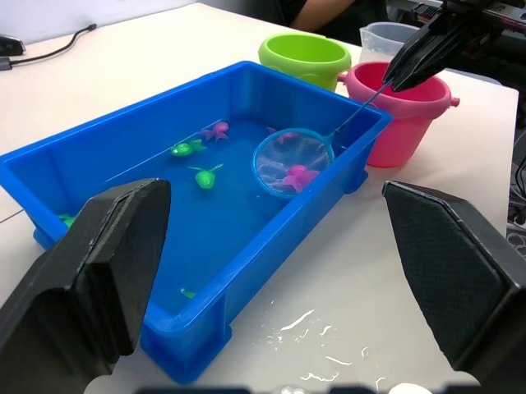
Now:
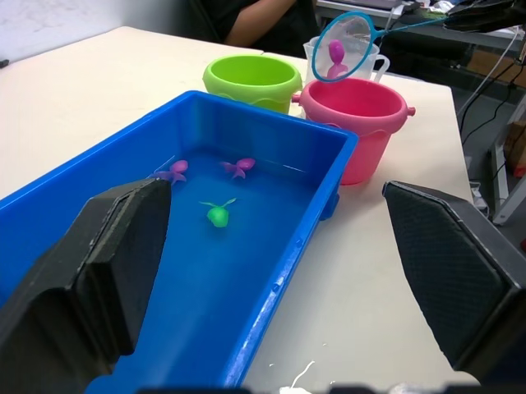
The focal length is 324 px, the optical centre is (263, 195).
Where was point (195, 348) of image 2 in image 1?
[209, 273]
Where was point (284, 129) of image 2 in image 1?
[324, 103]
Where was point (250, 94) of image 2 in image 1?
[297, 69]
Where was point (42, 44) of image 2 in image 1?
[125, 13]
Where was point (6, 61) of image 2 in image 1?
[94, 25]
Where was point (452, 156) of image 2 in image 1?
[498, 156]
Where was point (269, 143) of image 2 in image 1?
[308, 116]
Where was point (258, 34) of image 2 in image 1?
[324, 21]
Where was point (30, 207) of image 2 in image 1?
[96, 137]
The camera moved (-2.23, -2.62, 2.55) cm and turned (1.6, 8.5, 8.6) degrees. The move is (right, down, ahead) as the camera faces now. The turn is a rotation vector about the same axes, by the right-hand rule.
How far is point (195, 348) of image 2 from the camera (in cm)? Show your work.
Same point in image 1: (209, 273)
Lens distortion: small
Without the rotation = (209, 273) rotated by (-1.6, -8.5, -8.6) degrees = (171, 297)
Shift in y = 297 - 348 = -51 px
Pixels from centre = 297 - 195 = 102 px
Depth = (focal length · move down - pixels from centre · move ahead) / shift = (324 · (-2.62) - 102 · 2.55) / (-51) = (-848.88 - 260.1) / (-51) = -1108.98 / (-51) = 21.7 cm
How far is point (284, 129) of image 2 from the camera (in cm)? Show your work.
Same point in image 1: (324, 103)
Lens distortion: small
Without the rotation = (324, 103) rotated by (-1.6, -8.5, -8.6) degrees = (262, 110)
Shift in x = 262 - 284 = -22 px
Pixels from centre = 262 - 263 = -1 px
Depth = (focal length · move right - pixels from centre · move ahead) / shift = (324 · (-2.23) - (-1) · 2.55) / (-22) = (-722.52 - (-2.55)) / (-22) = -719.97 / (-22) = 32.7 cm
